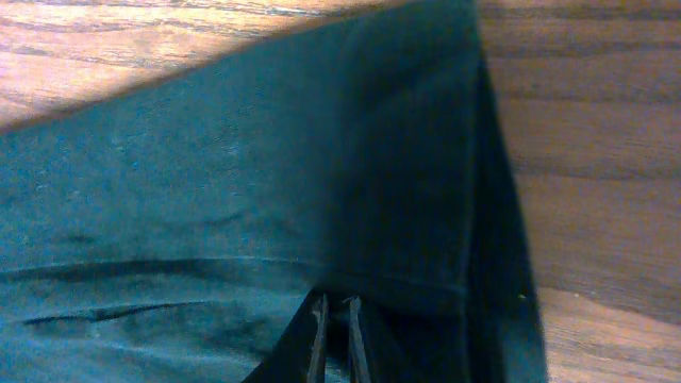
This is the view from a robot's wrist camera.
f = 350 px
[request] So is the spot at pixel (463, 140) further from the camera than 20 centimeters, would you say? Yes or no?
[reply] no
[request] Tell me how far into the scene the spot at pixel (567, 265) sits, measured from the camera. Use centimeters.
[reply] Roughly 8.9 centimeters.
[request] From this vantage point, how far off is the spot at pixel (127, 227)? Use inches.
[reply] Roughly 4.5 inches.
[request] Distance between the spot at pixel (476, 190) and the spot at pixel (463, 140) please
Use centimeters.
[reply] I get 1.3 centimeters.
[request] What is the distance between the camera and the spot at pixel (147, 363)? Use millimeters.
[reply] Depth: 128 millimeters.
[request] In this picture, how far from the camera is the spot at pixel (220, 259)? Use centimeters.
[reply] Estimated at 10.8 centimeters.
